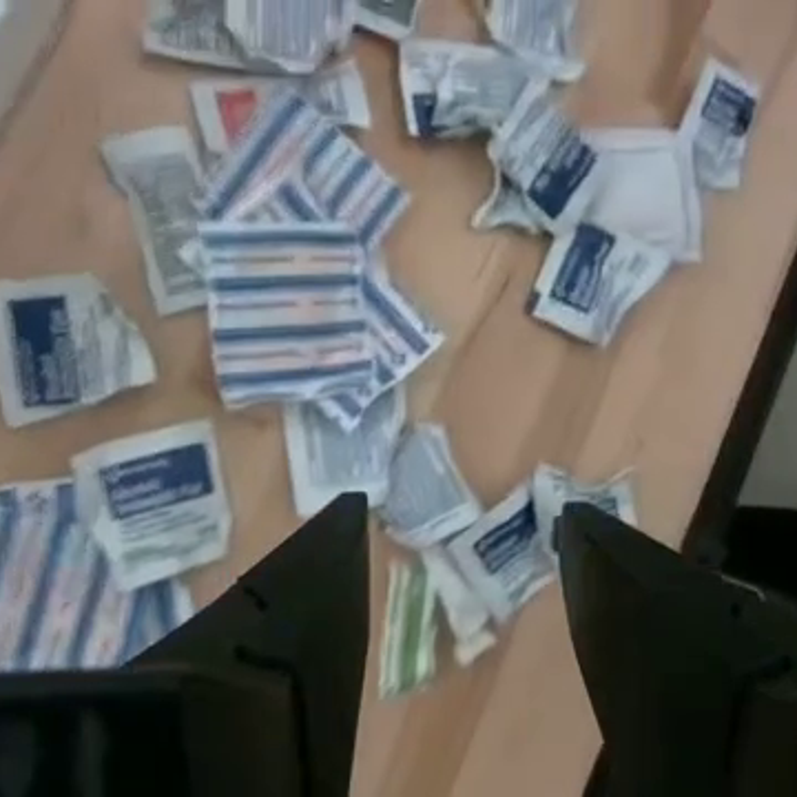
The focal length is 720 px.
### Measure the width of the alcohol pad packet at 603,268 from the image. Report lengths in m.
0.044 m

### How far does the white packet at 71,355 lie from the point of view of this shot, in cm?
24.2 cm

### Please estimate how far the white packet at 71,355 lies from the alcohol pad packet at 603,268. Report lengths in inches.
8.3 in

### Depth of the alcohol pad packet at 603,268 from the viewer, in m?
0.306 m

